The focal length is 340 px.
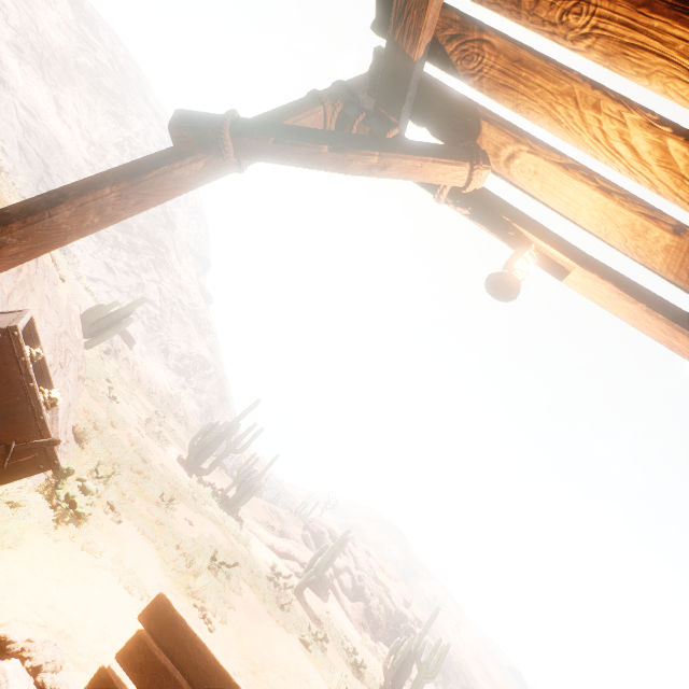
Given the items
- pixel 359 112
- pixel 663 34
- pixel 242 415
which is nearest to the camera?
pixel 663 34

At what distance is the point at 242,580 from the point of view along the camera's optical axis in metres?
10.4

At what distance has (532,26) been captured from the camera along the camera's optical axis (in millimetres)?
2002

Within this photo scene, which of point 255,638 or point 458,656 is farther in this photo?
point 458,656

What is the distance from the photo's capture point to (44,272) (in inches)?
201

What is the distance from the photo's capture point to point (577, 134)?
2193 mm

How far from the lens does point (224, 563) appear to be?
29.7ft

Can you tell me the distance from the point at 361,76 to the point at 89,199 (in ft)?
8.12

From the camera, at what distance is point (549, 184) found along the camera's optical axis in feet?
8.13

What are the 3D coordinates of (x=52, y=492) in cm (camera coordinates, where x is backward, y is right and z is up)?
(-521, -442, -224)

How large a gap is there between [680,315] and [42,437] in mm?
4338

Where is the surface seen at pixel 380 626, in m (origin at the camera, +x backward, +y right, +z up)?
(-23.61, 2.47, -19.29)

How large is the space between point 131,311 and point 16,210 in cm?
1834

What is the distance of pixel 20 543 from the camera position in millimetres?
3557

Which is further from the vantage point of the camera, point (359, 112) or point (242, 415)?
point (242, 415)

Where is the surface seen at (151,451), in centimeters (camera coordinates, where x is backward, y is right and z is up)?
(-1388, -778, -431)

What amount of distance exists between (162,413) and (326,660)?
24.4 metres

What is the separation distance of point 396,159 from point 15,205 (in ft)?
7.58

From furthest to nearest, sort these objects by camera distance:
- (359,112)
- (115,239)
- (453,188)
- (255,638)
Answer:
(115,239) → (255,638) → (359,112) → (453,188)

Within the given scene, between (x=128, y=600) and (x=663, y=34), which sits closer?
(x=663, y=34)

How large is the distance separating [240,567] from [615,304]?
12.7 metres

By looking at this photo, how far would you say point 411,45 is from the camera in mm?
2357

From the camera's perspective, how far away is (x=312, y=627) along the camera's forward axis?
13156 millimetres
